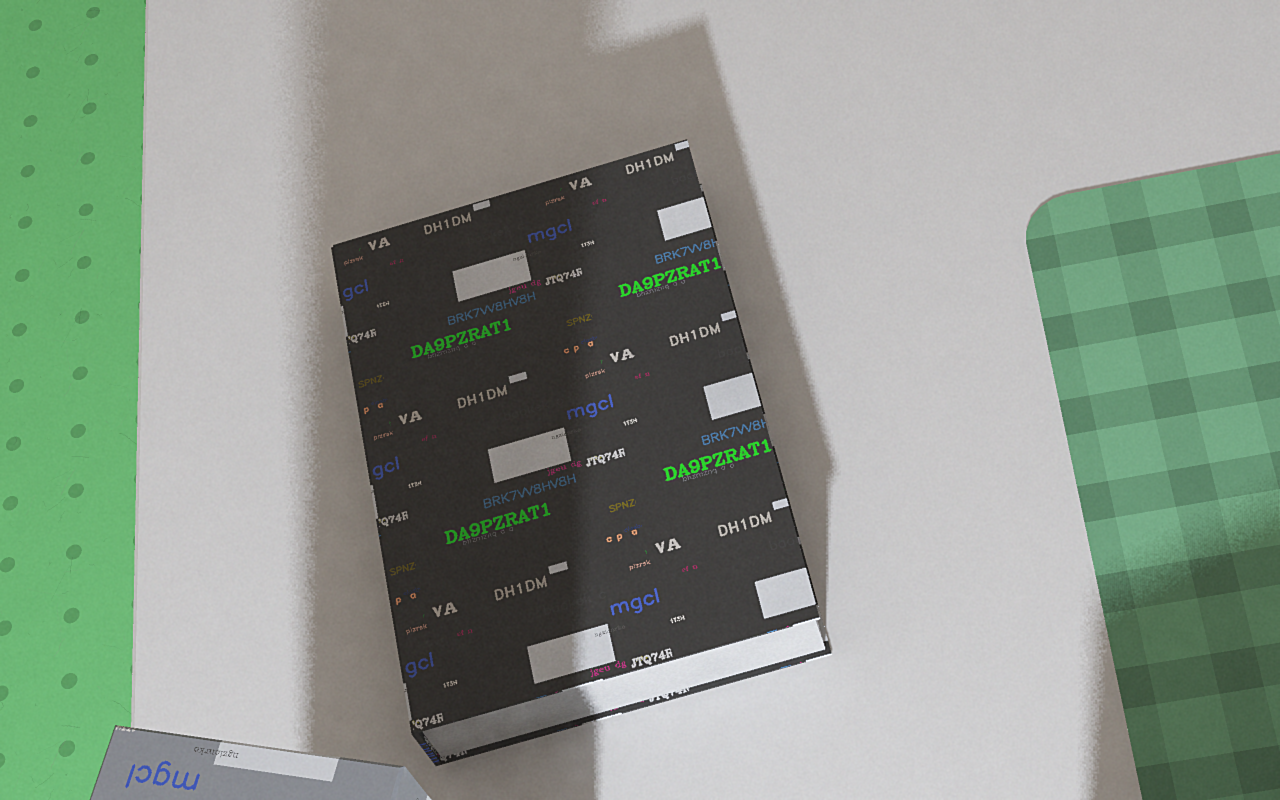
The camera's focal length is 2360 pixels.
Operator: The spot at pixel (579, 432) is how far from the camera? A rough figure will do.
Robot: 30 in.
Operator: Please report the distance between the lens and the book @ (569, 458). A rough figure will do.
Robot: 29 in.
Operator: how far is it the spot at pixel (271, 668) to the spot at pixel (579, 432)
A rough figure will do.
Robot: 5 in.
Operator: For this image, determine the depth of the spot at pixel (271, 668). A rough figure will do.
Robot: 30 in.
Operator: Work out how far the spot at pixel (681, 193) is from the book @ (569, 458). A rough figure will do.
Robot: 4 in.
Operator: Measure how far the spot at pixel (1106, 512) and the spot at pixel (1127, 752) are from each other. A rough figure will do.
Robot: 3 in.
